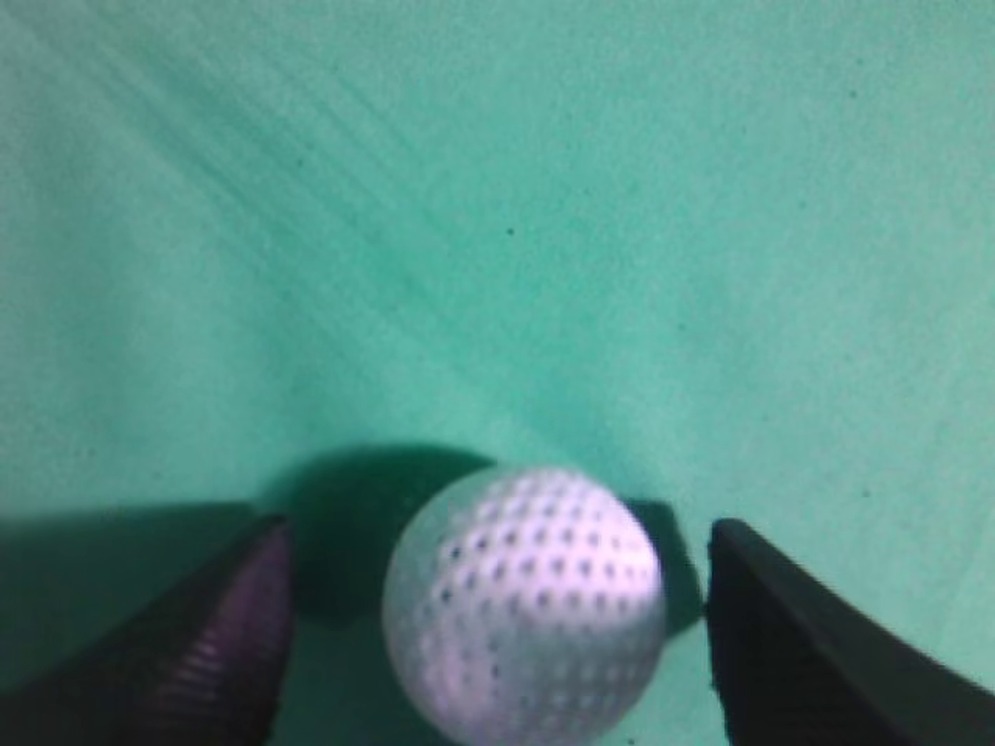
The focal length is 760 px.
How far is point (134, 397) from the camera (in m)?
0.136
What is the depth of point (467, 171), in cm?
14.3
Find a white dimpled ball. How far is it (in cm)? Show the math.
Position in the image: (523, 594)
Edges: (383, 606), (664, 606)
Size in the image = 664 - 383 = 281 px
Actual size: about 4.0 cm
Depth = focal length * actual size / size in the image = 760 * 4.0 / 281 = 10.8 cm
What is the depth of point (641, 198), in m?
0.146
